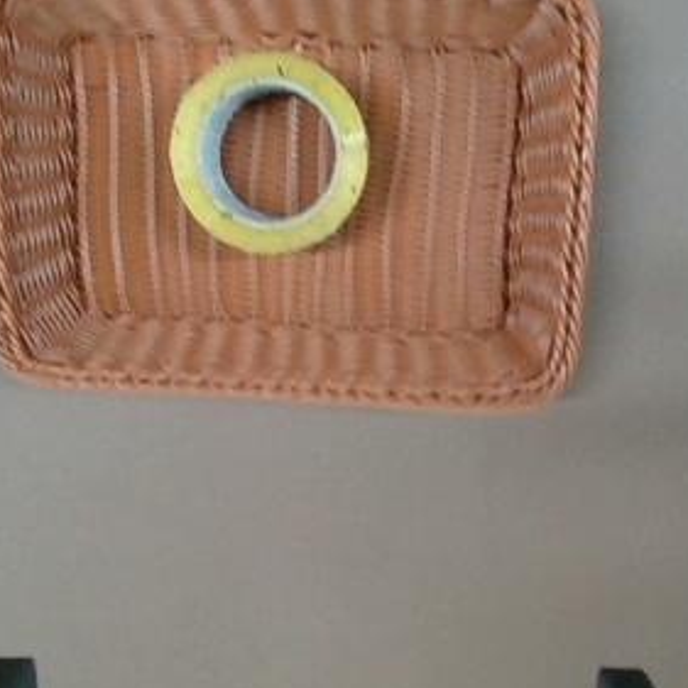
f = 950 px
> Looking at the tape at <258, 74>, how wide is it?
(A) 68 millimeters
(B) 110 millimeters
(B)
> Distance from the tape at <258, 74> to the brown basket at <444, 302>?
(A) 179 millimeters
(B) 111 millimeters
(A)
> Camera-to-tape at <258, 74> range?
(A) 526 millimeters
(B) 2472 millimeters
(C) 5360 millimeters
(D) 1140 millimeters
(A)
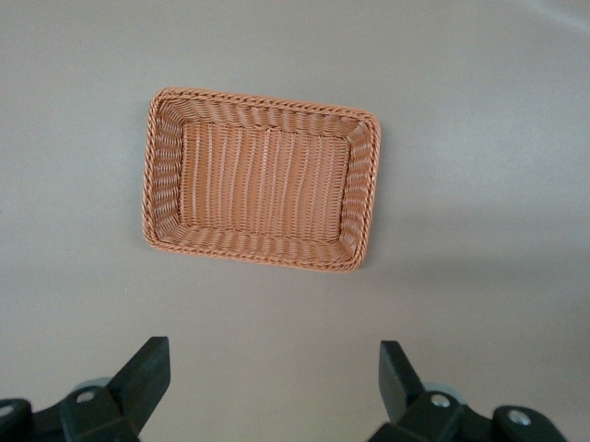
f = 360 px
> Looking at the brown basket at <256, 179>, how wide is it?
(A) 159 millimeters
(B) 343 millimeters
(B)
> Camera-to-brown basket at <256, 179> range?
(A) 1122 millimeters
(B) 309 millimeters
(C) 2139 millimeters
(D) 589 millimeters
(D)
